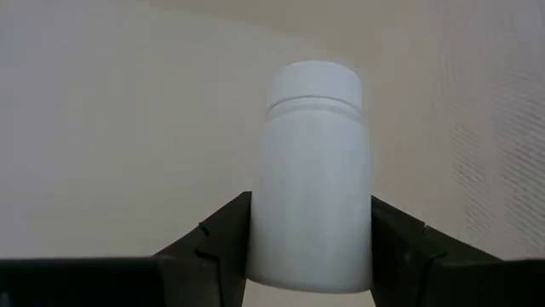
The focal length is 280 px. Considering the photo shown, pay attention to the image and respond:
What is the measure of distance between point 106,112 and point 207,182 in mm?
75

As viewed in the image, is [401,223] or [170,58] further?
[170,58]

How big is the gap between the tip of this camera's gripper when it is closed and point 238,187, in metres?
0.089

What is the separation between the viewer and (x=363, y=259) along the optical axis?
7.9 cm

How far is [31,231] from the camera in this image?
144mm

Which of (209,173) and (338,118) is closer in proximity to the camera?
(338,118)

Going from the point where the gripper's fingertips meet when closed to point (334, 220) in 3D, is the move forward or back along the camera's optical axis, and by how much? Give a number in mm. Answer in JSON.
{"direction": "back", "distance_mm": 31}

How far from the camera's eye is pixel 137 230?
0.160 m

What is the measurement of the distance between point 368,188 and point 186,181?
0.124m

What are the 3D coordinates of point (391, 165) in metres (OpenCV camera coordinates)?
(0.103, 0.010, 0.242)

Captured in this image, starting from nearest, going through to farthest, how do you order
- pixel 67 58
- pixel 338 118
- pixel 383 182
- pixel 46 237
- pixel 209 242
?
pixel 209 242
pixel 338 118
pixel 46 237
pixel 67 58
pixel 383 182

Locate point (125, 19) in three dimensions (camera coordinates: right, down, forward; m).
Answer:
(-0.099, -0.090, 0.183)

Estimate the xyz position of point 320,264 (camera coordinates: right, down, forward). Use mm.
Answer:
(13, 30, 74)

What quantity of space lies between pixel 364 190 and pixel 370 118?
0.172 meters

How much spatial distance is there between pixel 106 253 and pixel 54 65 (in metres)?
0.115

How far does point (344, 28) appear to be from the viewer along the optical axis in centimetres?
25.2

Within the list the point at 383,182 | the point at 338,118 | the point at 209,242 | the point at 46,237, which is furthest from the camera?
the point at 383,182

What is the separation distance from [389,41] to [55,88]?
0.275m

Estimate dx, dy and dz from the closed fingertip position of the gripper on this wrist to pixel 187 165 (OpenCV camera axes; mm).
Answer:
(-67, -12, 71)

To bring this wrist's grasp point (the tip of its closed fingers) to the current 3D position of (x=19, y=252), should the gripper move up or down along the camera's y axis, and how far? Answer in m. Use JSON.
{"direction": "down", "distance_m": 0.032}

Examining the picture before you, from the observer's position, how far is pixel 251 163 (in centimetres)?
19.7

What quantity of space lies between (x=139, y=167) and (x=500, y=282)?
0.568 feet

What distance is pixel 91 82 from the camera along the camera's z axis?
0.168m

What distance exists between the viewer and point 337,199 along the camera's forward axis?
0.080 metres

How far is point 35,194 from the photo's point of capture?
0.486ft

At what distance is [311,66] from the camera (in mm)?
93

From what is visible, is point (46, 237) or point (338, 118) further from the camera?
point (46, 237)
